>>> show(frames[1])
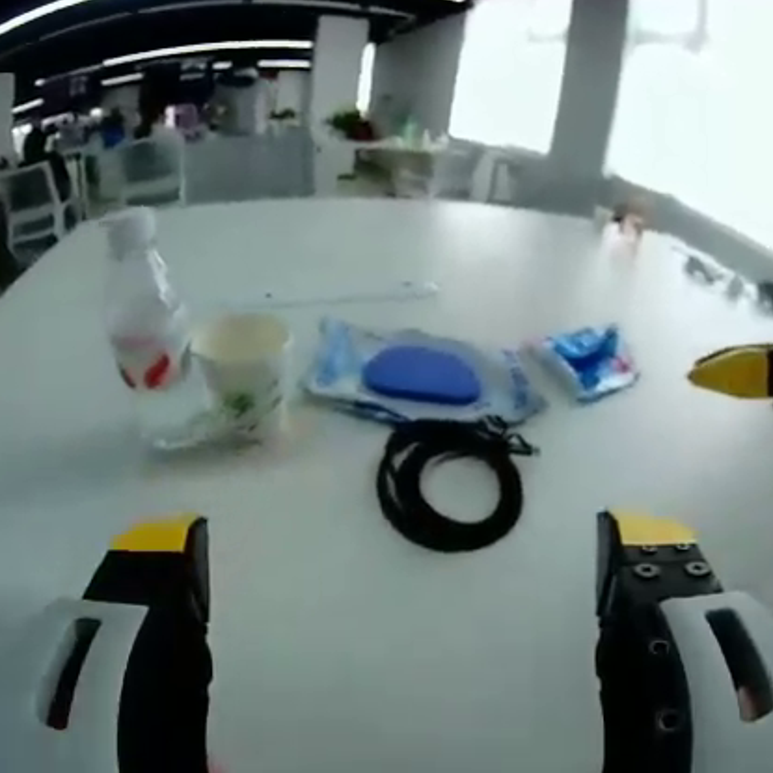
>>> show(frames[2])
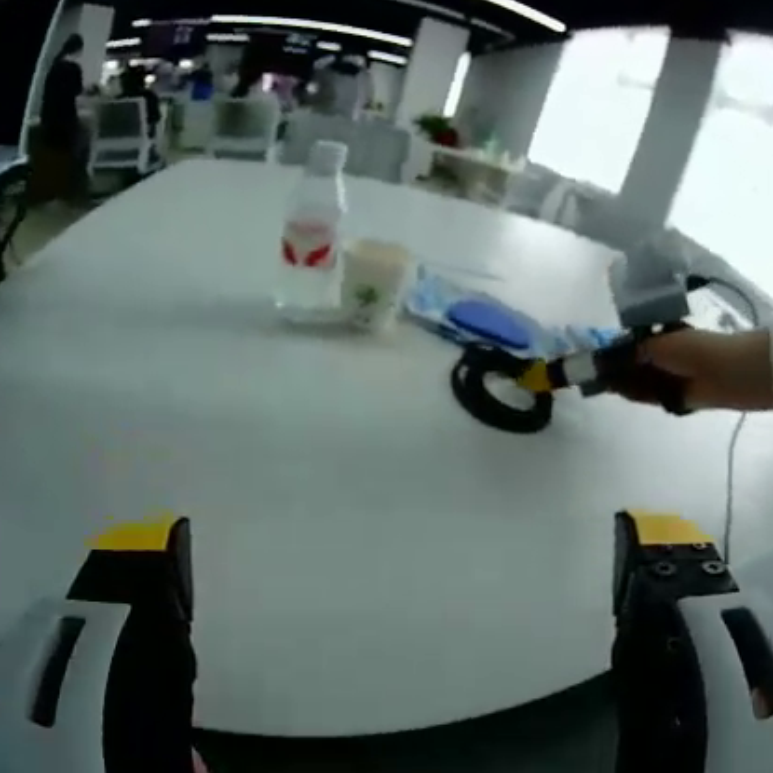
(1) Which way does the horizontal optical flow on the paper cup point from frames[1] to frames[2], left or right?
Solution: right
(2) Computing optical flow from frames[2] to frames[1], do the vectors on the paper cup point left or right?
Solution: left
